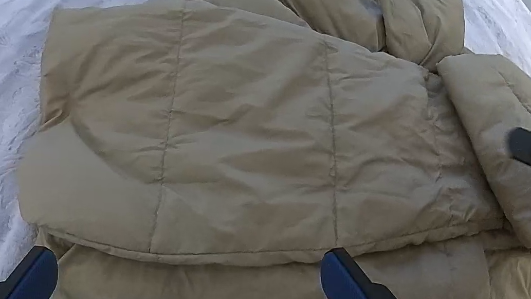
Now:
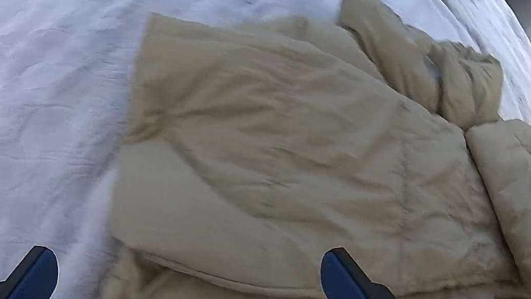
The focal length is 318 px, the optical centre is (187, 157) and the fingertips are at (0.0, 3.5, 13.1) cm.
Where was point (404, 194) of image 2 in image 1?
[332, 140]
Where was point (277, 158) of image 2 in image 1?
[169, 120]
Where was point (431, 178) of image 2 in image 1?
[368, 118]
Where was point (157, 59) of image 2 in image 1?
[56, 49]
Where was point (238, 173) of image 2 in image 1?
[131, 142]
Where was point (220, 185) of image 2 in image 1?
[113, 157]
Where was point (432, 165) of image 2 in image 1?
[370, 105]
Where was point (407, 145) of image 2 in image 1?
[334, 87]
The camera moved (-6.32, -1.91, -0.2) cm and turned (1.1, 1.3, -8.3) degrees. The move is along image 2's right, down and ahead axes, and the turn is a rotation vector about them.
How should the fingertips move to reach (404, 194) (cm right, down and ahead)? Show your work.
Same point in image 1: (332, 140)
Lens distortion: too large to triangulate
Depth by eye ≈ 17.2 cm
Right of the camera ≈ 14.2 cm
Down from the camera ≈ 2.4 cm
From the fingertips = (right, down, depth) - fingertips = (14.2, 2.4, 17.2) - (0.0, 3.5, 13.1) = (14.2, -1.1, 4.1) cm
Between the fingers? no
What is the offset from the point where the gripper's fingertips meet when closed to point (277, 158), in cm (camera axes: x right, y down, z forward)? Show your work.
Same point in image 1: (169, 120)
Lens distortion: small
With the camera's turn undone = (169, 120) rotated by (-1.1, -1.3, 8.3) degrees = (167, 123)
Disparity in x = 167 - 277 = -110 px
Pixels from centre = 167 - 187 = -20 px
Depth = (focal length × move right - pixels from centre × move ahead) / disparity = (318 × (-6.32) - (-20) × (-0.2)) / (-110) = (-2009.76 - 4) / (-110) = -2013.76 / (-110) = 18.3 cm
Right of the camera = (x - centre x) × depth / focal length = (277 - 187) × 18.3 / 318 = 5.2 cm
Down from the camera = (y - centre y) × depth / focal length = (158 - 157) × 18.3 / 318 = 0.1 cm
From the fingertips = (right, down, depth) - fingertips = (5.2, 0.1, 18.3) - (0.0, 3.5, 13.1) = (5.2, -3.4, 5.2) cm
Between the fingers? no
